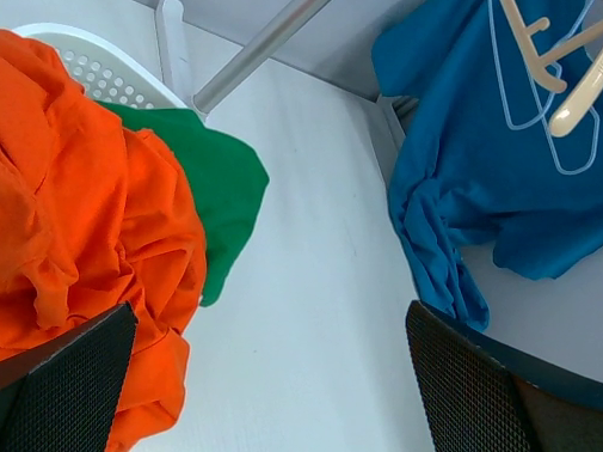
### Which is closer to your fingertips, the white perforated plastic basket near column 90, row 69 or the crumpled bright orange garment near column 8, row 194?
I'd say the crumpled bright orange garment.

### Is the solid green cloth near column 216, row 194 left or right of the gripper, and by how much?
4.6 centimeters left, approximately.

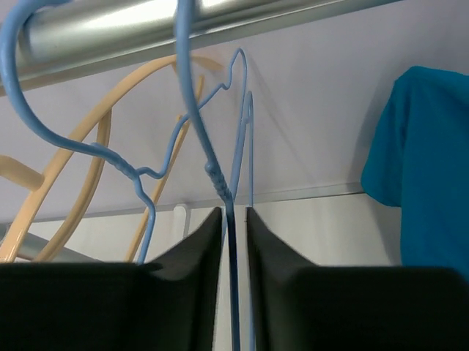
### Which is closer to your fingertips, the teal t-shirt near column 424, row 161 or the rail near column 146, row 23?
I'd say the rail.

